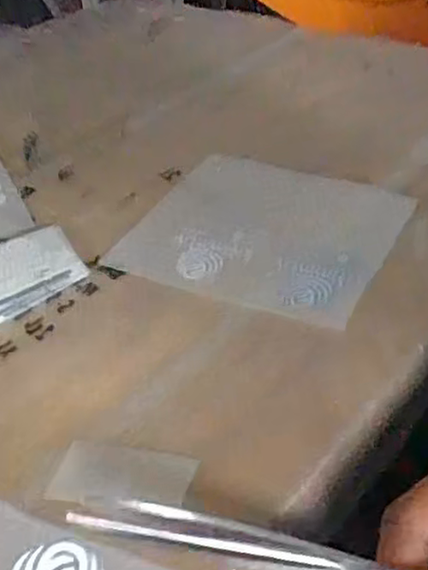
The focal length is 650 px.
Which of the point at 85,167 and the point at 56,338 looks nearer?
the point at 56,338

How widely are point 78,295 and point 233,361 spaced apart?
9.6cm

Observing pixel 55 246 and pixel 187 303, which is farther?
pixel 55 246

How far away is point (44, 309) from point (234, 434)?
12.8 centimetres

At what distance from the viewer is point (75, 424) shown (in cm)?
27.5

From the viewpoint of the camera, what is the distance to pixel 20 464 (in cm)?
26.4

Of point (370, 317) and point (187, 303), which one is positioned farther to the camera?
point (187, 303)

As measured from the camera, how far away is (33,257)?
352mm

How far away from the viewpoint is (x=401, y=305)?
0.295 m

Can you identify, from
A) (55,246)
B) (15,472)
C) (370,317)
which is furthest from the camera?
(55,246)

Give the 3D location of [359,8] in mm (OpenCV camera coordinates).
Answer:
(236, -449, 1010)

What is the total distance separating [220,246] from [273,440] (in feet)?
0.405

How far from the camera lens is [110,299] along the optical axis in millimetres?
332

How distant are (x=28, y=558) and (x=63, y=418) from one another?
0.108 metres

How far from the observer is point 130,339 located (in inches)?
12.13

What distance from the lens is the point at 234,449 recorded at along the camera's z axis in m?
0.253

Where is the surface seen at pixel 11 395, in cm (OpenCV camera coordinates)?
(-8.8, 4.8, 29.4)

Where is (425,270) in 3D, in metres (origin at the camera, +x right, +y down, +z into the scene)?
(0.104, -0.007, 0.311)

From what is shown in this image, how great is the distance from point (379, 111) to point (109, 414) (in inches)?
12.69

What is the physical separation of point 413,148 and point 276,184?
0.097 m

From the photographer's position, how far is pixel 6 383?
0.985 ft

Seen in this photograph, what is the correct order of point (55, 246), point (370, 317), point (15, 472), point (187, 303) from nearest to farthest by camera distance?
point (15, 472) < point (370, 317) < point (187, 303) < point (55, 246)

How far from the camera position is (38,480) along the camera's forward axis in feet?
0.837
